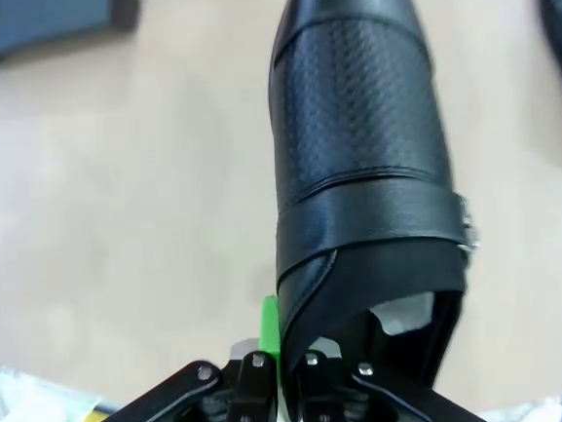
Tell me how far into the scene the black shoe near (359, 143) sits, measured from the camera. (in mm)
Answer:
approx. 117 mm
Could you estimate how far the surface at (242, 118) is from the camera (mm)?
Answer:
approx. 314 mm
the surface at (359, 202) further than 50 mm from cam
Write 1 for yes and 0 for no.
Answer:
1
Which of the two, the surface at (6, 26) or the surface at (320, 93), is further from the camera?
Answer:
the surface at (6, 26)
